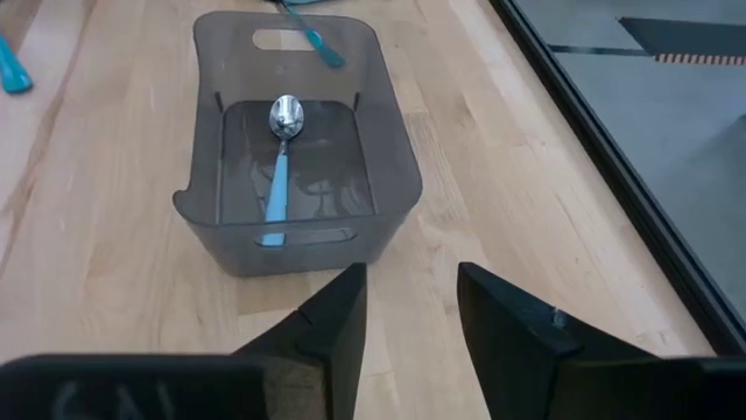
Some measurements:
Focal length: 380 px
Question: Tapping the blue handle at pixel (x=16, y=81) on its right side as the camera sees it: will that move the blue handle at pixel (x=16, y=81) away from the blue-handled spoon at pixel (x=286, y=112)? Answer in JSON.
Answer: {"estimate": "yes"}

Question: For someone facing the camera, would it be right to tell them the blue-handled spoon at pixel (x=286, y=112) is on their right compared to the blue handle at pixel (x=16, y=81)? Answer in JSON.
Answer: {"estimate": "no"}

